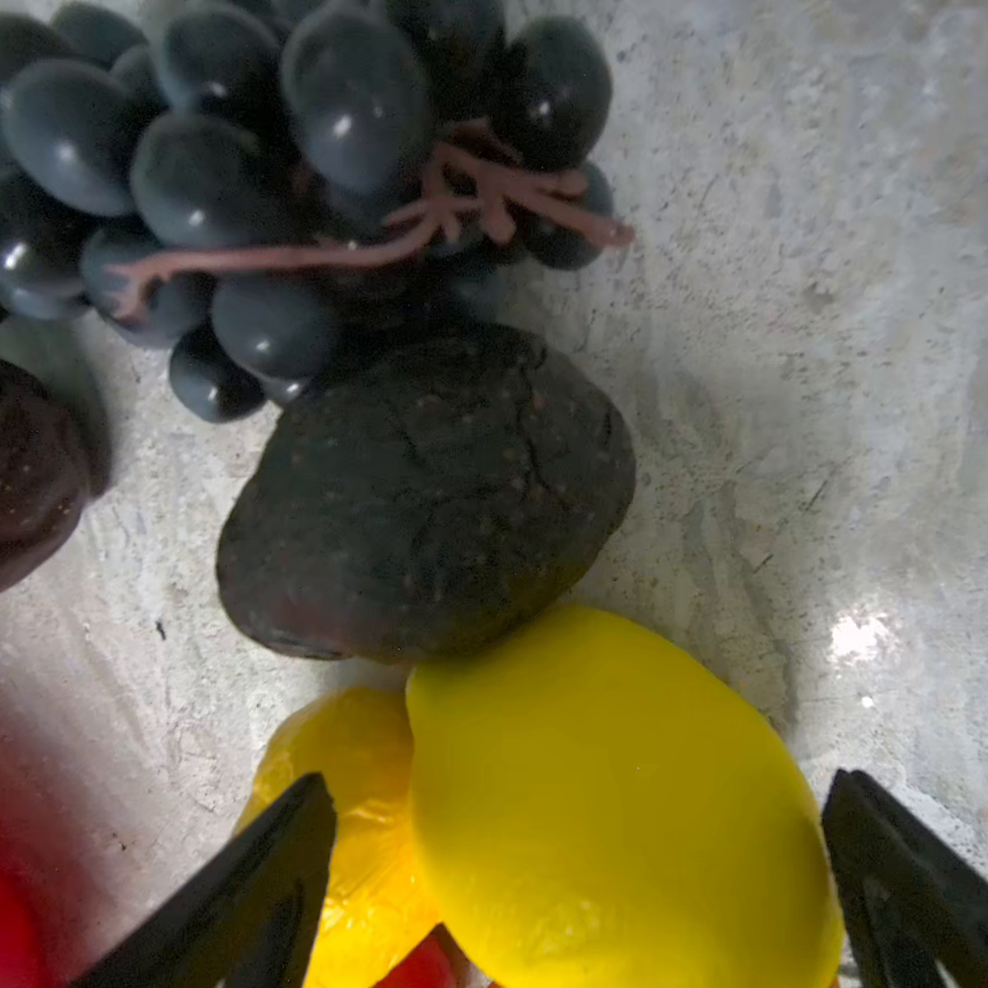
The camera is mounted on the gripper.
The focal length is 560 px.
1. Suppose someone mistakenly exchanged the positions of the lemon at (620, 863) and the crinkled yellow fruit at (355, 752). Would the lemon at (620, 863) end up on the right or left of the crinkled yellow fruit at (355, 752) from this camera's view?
left
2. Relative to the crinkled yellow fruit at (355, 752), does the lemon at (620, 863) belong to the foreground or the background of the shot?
the foreground
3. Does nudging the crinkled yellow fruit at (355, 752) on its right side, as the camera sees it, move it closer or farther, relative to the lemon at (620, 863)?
farther
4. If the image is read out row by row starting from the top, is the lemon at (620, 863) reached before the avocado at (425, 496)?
no
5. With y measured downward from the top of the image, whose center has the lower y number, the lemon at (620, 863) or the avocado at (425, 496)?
the avocado
